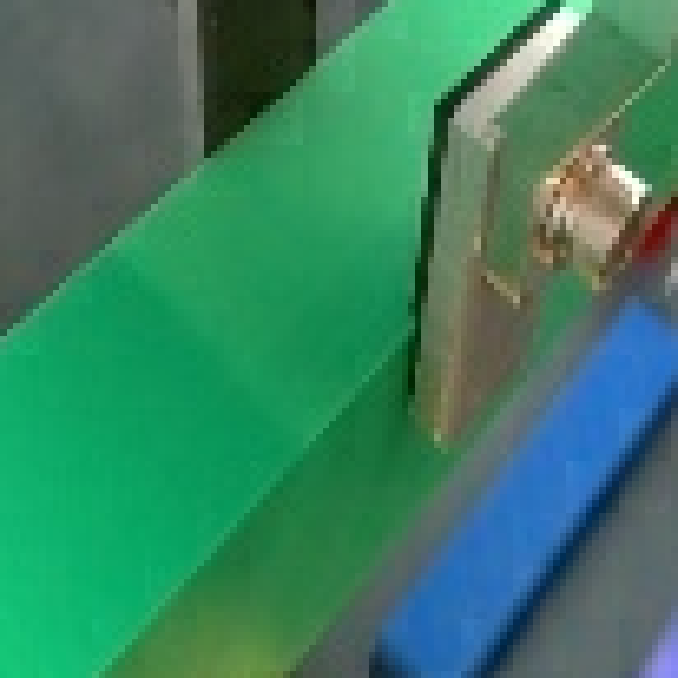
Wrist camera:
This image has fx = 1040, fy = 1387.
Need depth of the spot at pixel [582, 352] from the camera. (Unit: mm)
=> approximately 554 mm
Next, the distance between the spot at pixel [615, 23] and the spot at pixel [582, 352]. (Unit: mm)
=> approximately 436 mm
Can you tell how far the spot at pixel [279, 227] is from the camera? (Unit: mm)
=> approximately 155 mm
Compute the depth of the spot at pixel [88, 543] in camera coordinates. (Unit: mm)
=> approximately 124 mm
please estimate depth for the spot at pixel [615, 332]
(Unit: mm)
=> approximately 508 mm
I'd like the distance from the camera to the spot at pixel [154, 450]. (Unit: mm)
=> approximately 132 mm
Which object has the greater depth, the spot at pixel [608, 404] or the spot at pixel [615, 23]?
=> the spot at pixel [608, 404]
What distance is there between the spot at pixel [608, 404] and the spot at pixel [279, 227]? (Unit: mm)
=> approximately 358 mm
